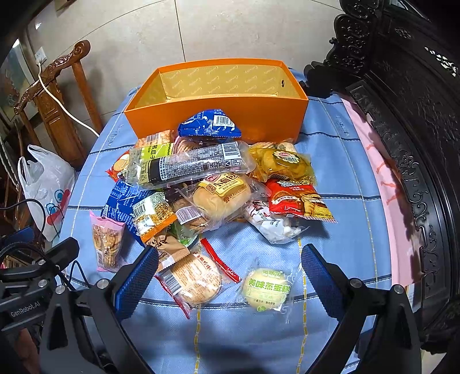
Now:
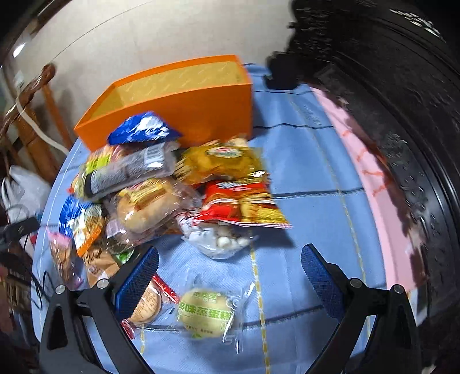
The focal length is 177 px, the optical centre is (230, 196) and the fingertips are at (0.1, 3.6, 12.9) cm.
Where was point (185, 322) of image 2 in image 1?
[254, 297]
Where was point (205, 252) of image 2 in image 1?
[269, 238]
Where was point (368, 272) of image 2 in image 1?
[378, 264]
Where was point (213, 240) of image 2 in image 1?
[282, 228]
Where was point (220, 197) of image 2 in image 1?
[285, 194]
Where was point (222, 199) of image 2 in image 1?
[288, 197]
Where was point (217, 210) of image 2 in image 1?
[289, 205]
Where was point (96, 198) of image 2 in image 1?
[165, 185]
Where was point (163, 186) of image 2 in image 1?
[243, 181]
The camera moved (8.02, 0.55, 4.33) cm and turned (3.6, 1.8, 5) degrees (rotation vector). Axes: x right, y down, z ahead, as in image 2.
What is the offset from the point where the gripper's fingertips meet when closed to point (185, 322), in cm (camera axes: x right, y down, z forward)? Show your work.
Same point in image 1: (254, 297)
Lens distortion: too large to triangulate
Estimated depth: about 14.3 cm
Right of the camera: about -4.6 cm
Down from the camera: about 13.0 cm
From the fingertips = (right, down, depth) - fingertips = (-4.6, 13.0, 14.3) - (0.1, 3.6, 12.9) = (-4.7, 9.4, 1.4) cm
Between the fingers? no
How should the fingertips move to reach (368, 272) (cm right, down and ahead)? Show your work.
Same point in image 1: (378, 264)
Lens distortion: too large to triangulate
Estimated depth: about 18.1 cm
Right of the camera: about 20.1 cm
Down from the camera: about 11.1 cm
From the fingertips = (right, down, depth) - fingertips = (20.1, 11.1, 18.1) - (0.1, 3.6, 12.9) = (20.0, 7.5, 5.2) cm
Between the fingers? no
